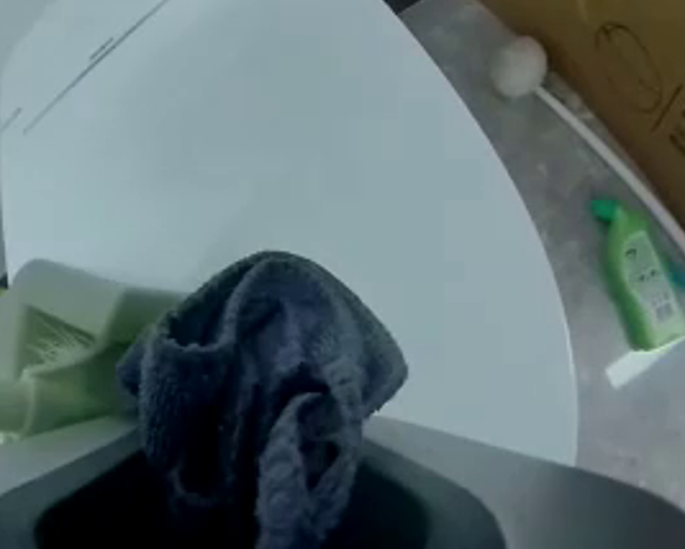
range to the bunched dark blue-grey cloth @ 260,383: 9 centimetres
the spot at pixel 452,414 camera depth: 17 centimetres
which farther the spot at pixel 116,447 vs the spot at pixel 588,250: the spot at pixel 588,250
